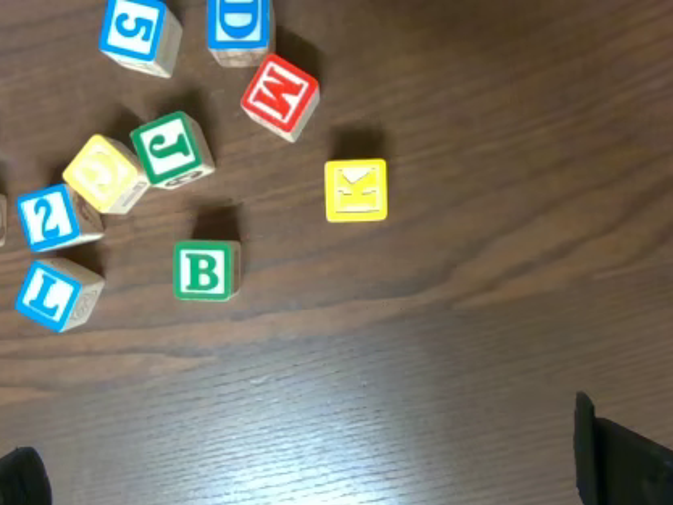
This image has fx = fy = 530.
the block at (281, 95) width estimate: 1.3 inches
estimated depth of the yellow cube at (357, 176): 10.3 inches
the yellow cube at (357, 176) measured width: 1.2 inches
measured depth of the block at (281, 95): 10.2 inches
